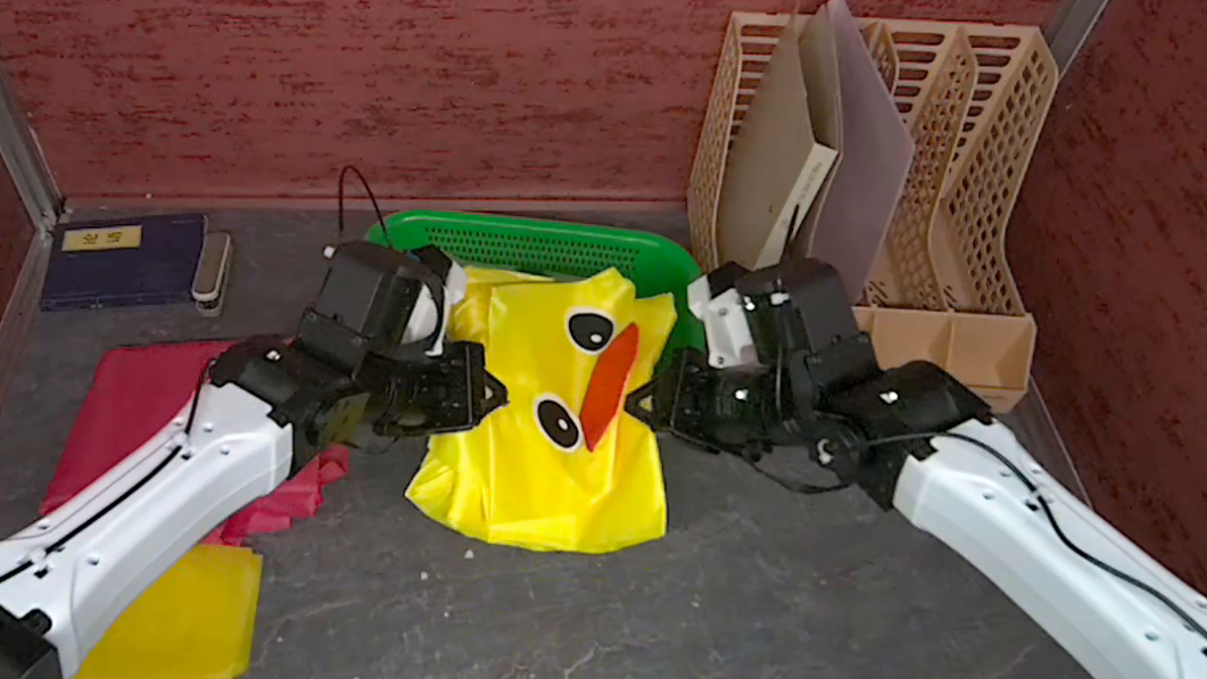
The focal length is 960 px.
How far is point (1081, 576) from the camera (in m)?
0.47
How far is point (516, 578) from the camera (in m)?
0.91
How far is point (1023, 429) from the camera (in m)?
1.05
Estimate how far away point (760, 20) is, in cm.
105.1
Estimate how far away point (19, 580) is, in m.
0.45
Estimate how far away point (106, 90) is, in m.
1.14
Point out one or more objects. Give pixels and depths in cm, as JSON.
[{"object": "dark blue book", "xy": [145, 261], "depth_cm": 115.1}]
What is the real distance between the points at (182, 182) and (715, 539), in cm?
78.5
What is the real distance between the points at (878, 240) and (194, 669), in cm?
77.1
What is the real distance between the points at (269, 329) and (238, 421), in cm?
56.2
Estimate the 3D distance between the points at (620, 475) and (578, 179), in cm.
52.6
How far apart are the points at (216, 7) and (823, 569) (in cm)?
85.2
